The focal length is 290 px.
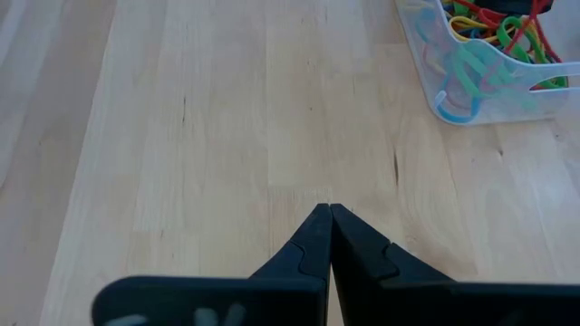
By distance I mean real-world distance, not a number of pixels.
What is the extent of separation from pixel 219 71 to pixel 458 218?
8.63 inches

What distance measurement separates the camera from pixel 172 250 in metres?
0.193

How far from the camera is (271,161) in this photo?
0.722ft

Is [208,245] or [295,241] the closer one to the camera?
[295,241]

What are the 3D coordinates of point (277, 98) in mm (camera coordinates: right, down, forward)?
(-12, -56, 241)

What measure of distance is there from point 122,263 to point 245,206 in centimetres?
8.6

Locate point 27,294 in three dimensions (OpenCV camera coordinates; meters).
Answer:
(-0.164, 0.080, 0.180)

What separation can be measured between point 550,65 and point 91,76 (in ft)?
1.055

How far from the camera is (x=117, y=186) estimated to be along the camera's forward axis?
0.208 m

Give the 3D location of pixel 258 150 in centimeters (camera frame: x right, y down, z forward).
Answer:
(-2.6, -1.2, 22.3)

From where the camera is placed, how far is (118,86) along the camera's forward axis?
23.9 cm

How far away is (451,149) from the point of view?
0.230 metres

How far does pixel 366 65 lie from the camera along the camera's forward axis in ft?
0.846

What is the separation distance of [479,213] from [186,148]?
0.727 ft

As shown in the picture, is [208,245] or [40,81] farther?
[40,81]

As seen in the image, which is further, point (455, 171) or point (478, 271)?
point (455, 171)

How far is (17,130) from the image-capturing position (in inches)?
8.69

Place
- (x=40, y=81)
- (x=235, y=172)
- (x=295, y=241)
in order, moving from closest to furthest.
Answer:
(x=295, y=241), (x=235, y=172), (x=40, y=81)

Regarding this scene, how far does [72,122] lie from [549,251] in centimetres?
36.4

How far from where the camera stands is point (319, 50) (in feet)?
0.861

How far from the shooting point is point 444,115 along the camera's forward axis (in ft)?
0.774

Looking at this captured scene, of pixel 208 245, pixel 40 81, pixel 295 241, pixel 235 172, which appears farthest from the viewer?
pixel 40 81

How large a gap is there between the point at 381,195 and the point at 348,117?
6.8 centimetres
